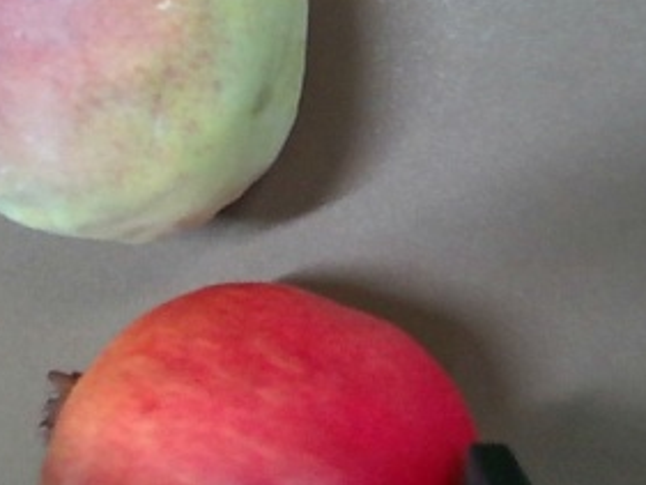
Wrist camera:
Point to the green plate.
not found

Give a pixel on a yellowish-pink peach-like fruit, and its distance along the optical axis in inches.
x=111, y=35, 5.3 inches

